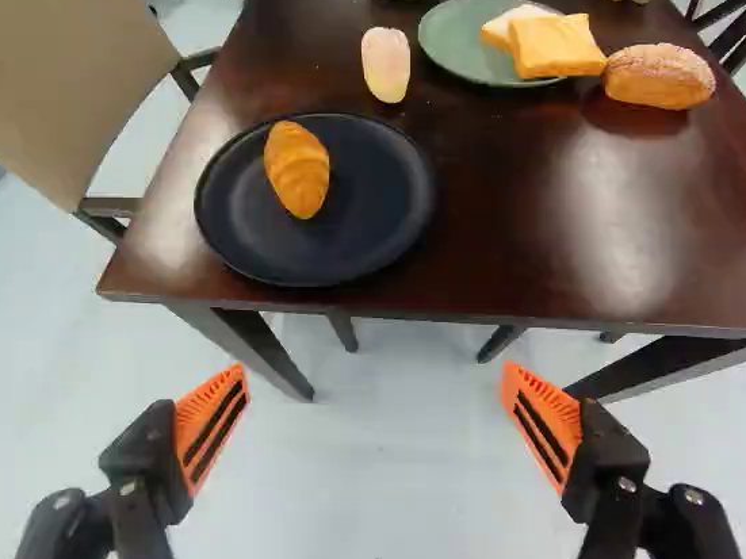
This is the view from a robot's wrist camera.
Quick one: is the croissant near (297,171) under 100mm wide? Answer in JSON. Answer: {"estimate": true}
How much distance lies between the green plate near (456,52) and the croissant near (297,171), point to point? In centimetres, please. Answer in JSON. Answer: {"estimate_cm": 34.7}
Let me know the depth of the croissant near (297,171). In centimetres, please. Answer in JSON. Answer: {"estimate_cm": 31.8}
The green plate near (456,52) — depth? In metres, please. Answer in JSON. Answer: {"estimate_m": 0.471}
